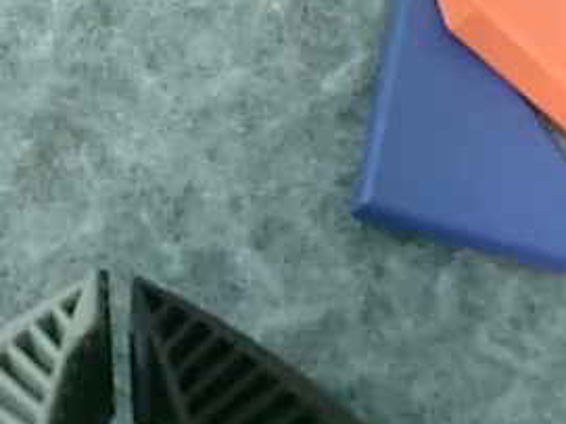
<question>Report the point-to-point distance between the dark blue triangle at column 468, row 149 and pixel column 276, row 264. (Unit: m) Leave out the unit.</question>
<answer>0.034</answer>
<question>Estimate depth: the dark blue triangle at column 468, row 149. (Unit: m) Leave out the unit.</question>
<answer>0.146</answer>
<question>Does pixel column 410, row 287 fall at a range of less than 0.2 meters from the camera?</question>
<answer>Yes.</answer>
